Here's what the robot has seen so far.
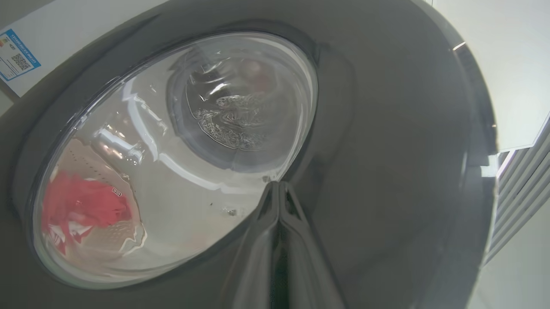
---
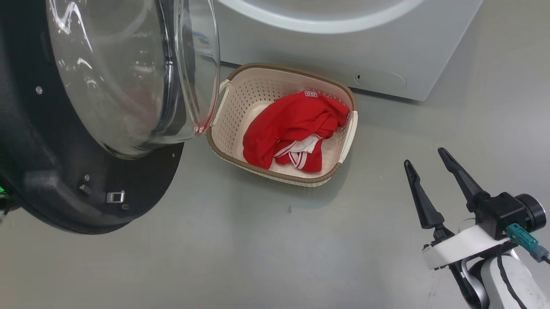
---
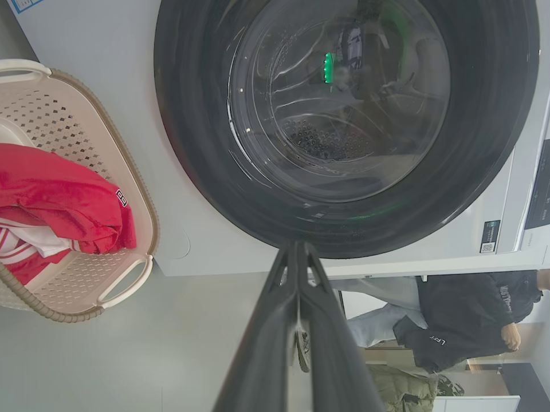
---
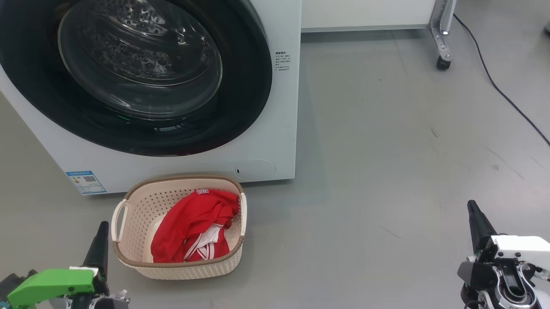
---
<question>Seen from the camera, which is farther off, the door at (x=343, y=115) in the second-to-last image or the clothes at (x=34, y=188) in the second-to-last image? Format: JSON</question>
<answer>{"value": "door"}</answer>
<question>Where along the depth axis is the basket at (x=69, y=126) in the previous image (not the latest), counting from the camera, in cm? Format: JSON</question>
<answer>{"value_cm": 40.0}</answer>
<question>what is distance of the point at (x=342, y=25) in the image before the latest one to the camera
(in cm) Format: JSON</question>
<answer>{"value_cm": 36.1}</answer>
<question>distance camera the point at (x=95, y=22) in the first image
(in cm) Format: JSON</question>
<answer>{"value_cm": 30.8}</answer>
